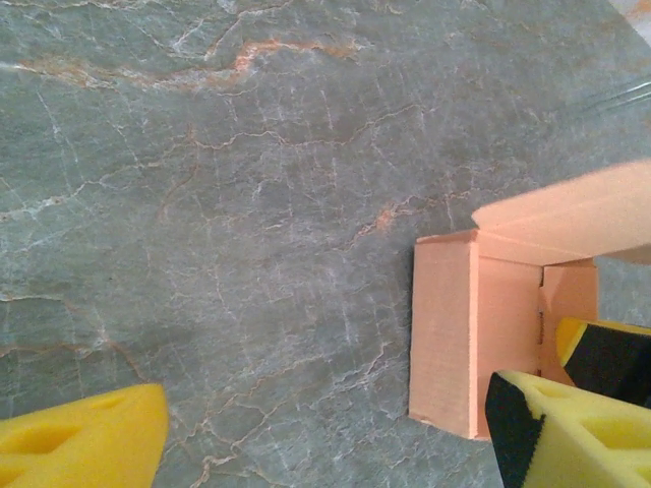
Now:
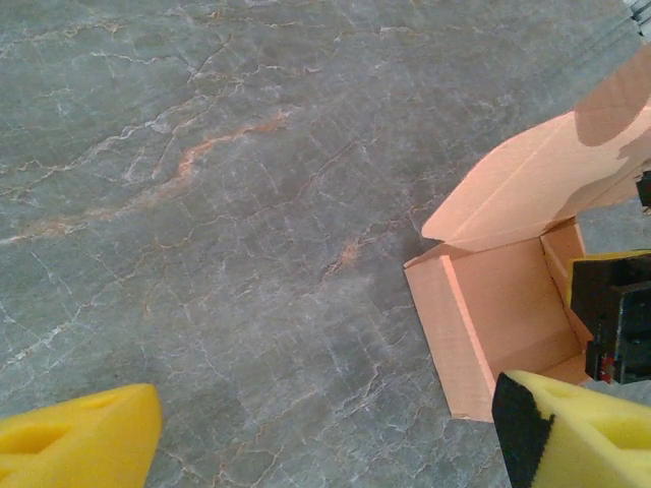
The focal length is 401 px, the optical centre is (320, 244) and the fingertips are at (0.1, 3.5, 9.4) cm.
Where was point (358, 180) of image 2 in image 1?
[410, 145]
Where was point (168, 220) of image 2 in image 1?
[211, 114]
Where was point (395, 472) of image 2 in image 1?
[376, 459]
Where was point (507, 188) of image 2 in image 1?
[582, 208]
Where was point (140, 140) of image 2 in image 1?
[200, 10]
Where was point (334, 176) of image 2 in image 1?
[388, 132]
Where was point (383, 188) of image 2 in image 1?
[430, 163]
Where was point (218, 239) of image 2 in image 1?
[260, 156]
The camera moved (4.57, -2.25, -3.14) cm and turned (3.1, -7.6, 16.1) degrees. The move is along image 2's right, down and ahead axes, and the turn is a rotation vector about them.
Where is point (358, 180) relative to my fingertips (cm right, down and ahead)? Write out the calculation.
Match in image 1: (410, 145)
Lens distortion: small
Without the rotation = (410, 145) rotated by (-3.1, 7.6, -16.1) degrees = (436, 136)
Parallax in x = 436 - 358 = 78 px
Pixels from centre = 436 - 320 = 116 px
Depth = (focal length · move right - pixels from centre · move ahead) / parallax = (401 · 4.57 - 116 · (-3.14)) / 78 = (1832.57 - (-364.24)) / 78 = 2196.81 / 78 = 28.2 cm
Right of the camera = (x - centre x) · depth / focal length = (358 - 320) · 28.2 / 401 = 2.7 cm
Down from the camera = (y - centre y) · depth / focal length = (180 - 244) · 28.2 / 401 = -4.5 cm
From the fingertips = (right, down, depth) - fingertips = (2.7, -4.5, 28.2) - (0.1, 3.5, 9.4) = (2.6, -8.0, 18.8) cm
Would the fingertips close on that exact spot? no
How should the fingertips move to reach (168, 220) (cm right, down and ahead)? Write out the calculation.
Match in image 1: (211, 114)
Lens distortion: small
Without the rotation = (211, 114) rotated by (-3.1, 7.6, -16.1) degrees = (240, 167)
Parallax in x = 240 - 168 = 72 px
Pixels from centre = 240 - 320 = -80 px
Depth = (focal length · move right - pixels from centre · move ahead) / parallax = (401 · 4.57 - (-80) · (-3.14)) / 72 = (1832.57 - 251.2) / 72 = 1581.37 / 72 = 22.0 cm
Right of the camera = (x - centre x) · depth / focal length = (168 - 320) · 22.0 / 401 = -8.3 cm
Down from the camera = (y - centre y) · depth / focal length = (220 - 244) · 22.0 / 401 = -1.3 cm
From the fingertips = (right, down, depth) - fingertips = (-8.3, -1.3, 22.0) - (0.1, 3.5, 9.4) = (-8.4, -4.8, 12.6) cm
Would the fingertips close on that exact spot? no
